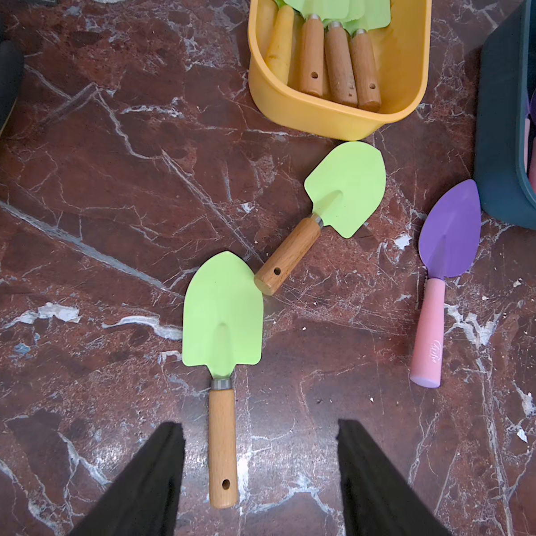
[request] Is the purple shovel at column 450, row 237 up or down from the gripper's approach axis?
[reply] down
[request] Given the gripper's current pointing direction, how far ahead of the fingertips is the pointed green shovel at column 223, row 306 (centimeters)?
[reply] roughly 16.8 cm
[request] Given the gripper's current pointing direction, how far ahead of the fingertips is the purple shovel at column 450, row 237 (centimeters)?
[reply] roughly 24.8 cm
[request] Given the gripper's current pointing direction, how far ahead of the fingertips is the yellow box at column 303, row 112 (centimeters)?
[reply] roughly 22.9 cm
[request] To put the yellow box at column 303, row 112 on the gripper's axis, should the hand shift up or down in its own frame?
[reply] up
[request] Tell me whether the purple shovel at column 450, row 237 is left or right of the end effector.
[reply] right
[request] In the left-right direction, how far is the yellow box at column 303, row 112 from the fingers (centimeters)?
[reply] right 3.9 cm
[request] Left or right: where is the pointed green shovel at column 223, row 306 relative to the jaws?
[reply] left
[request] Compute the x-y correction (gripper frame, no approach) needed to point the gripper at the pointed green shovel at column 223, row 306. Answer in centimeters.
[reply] left 3.2 cm; down 6.7 cm
